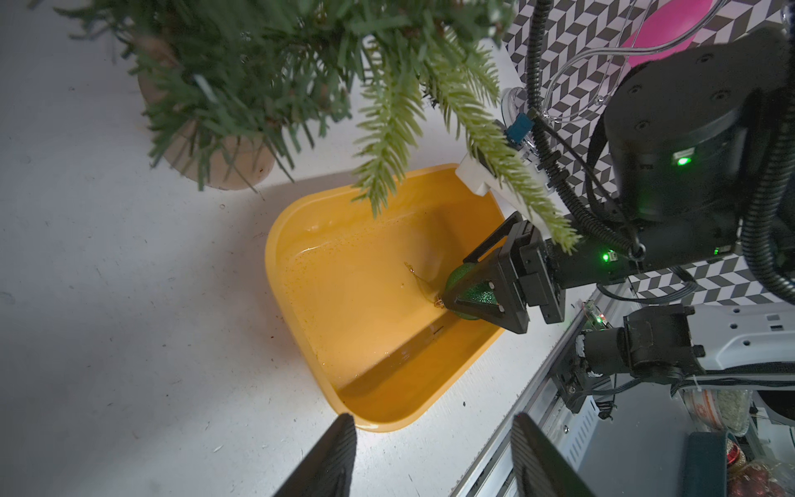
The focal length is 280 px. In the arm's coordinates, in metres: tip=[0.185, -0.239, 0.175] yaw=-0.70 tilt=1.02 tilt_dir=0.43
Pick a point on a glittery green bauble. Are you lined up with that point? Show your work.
Glittery green bauble: pixel (478, 294)
Going straight down, the gripper lands at: (297, 401)
Error right in the picture ≈ 0.123 m
Error up in the picture ≈ 0.082 m
Picture right, in the arm's axes = (cos(yaw), sin(yaw)) = (cos(-0.70), sin(-0.70)) = (0.765, -0.644)
Picture up, in the arm's axes = (-sin(yaw), cos(yaw)) = (0.644, 0.765)
Move = error right · picture right + error up · picture up = 0.123 · (0.765, -0.644) + 0.082 · (0.644, 0.765) = (0.147, -0.016) m
Goal = tip + move = (0.185, -0.239) + (0.147, -0.016) = (0.332, -0.255) m
Distance to move = √(0.147² + (-0.016)²) = 0.148 m
Lined up (within 0.02 m)? 0.148 ≥ 0.02, so no
